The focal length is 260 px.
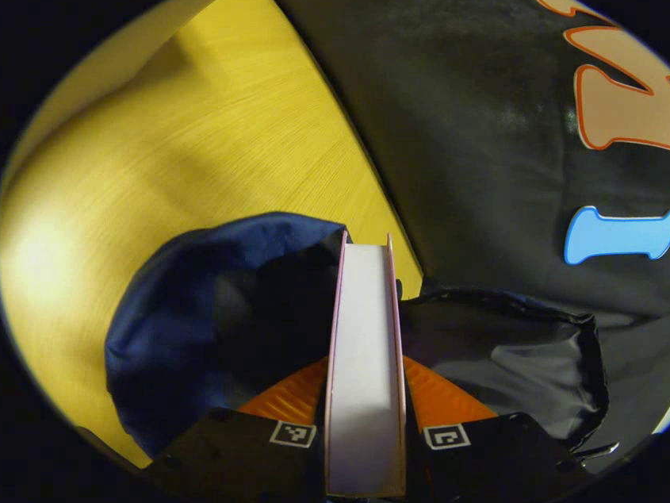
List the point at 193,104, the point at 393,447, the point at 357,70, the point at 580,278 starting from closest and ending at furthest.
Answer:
the point at 393,447 < the point at 193,104 < the point at 357,70 < the point at 580,278

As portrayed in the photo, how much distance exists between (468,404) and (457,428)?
22 mm

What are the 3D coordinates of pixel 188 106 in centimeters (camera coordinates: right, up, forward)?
(-15.1, 15.9, 18.0)

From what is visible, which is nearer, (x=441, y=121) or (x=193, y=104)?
(x=193, y=104)

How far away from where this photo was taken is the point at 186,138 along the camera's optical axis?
191 millimetres

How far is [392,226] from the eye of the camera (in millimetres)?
483

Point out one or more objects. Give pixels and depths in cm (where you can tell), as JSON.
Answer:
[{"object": "schoolbag", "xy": [212, 314]}, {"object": "table", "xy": [180, 140], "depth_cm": 18.6}, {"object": "book", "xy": [365, 377], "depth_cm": 10.0}]

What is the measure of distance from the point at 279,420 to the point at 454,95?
35.4 centimetres

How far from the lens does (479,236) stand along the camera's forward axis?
0.401m

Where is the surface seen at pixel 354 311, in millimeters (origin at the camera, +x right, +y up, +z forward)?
(10, -36, 130)

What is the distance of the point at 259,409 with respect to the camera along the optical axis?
0.079 meters

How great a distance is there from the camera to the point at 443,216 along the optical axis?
404 millimetres

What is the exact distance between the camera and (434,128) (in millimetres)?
273

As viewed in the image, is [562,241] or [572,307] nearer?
[562,241]

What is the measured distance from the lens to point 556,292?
434 mm

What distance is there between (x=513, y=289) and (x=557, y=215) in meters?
0.291

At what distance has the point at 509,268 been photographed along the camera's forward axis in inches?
17.26

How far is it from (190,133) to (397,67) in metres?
0.246
